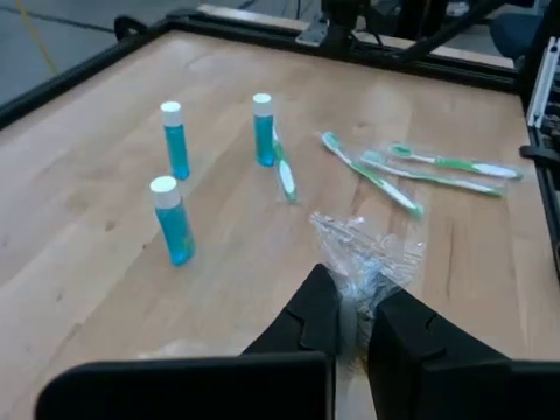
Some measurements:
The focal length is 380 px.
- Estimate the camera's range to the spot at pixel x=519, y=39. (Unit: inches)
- Approximately 64.8 in
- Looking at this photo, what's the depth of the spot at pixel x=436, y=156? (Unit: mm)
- Approximately 517 mm
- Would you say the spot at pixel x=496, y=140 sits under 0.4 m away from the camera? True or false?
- False
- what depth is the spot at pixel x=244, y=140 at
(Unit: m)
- Approximately 0.542 m
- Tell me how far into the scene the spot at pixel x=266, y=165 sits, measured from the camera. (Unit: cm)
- Approximately 49.9 cm
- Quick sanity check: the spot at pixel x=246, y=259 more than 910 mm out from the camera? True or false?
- False
